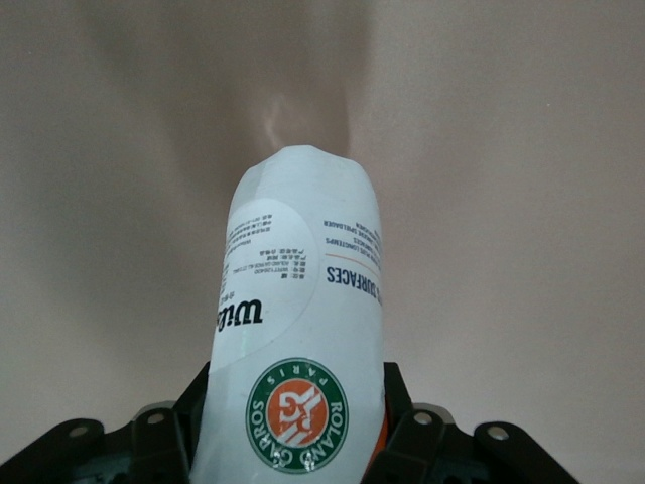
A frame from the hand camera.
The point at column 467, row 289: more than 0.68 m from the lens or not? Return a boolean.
False
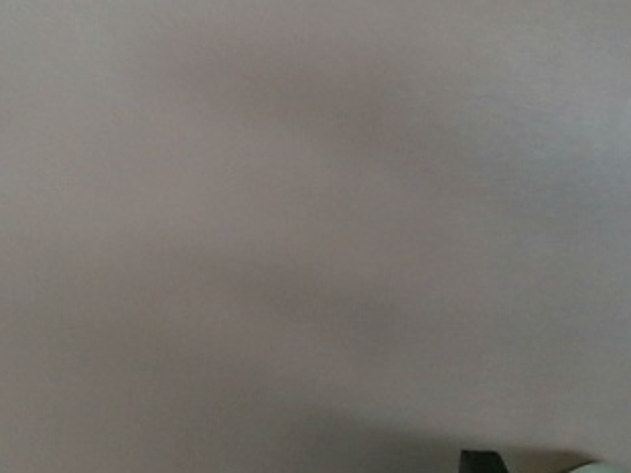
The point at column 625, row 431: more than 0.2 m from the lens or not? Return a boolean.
True
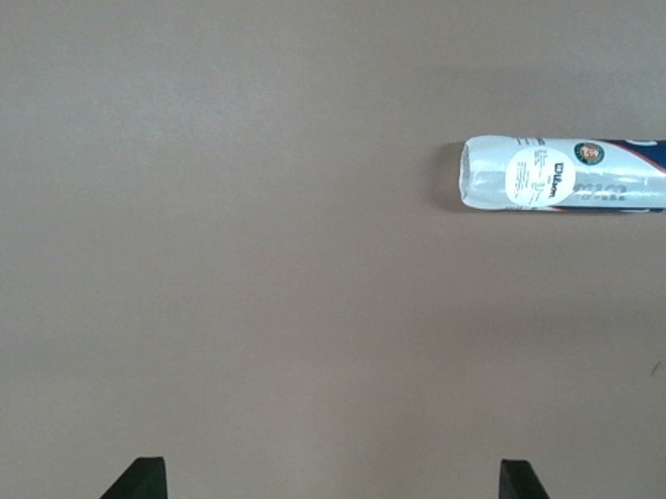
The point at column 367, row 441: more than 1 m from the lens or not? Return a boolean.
False
